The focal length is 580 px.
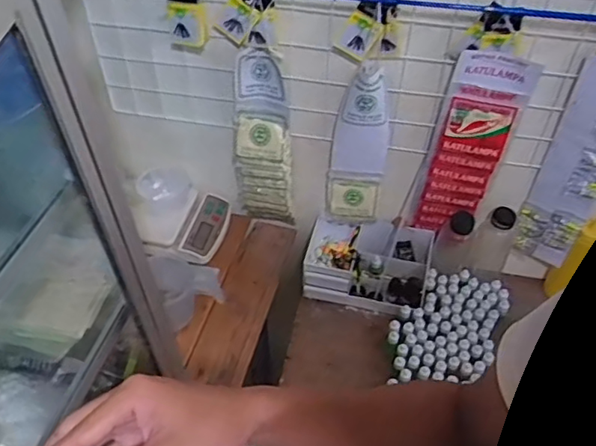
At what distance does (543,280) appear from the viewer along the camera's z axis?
1.106m

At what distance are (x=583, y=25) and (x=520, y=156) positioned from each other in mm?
229

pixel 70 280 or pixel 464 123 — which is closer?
pixel 70 280

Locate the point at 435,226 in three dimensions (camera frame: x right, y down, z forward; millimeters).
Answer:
(252, 6, 1060)

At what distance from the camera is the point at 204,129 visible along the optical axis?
1.022 metres

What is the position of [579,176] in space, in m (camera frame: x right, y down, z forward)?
(0.426, -0.071, 0.875)

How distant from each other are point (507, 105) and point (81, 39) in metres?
0.672

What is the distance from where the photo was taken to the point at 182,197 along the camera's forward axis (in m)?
1.120

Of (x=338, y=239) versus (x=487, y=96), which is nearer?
(x=487, y=96)

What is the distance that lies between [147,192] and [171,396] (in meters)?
0.741

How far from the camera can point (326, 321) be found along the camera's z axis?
3.491 ft

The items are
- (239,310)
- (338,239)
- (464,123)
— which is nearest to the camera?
(464,123)

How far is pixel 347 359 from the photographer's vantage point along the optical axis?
3.260ft

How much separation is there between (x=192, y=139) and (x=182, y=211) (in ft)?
0.442

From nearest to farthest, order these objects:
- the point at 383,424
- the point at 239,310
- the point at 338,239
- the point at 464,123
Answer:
1. the point at 383,424
2. the point at 464,123
3. the point at 239,310
4. the point at 338,239

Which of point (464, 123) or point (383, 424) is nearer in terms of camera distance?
point (383, 424)

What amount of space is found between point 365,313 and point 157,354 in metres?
0.452

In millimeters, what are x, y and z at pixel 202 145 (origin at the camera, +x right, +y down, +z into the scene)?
(-173, -140, 1048)

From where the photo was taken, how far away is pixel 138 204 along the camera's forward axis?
3.393 ft

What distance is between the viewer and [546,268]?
3.509ft

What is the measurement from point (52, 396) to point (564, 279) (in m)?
0.861

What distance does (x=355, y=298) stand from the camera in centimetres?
108.0

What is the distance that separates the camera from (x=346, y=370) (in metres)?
0.979
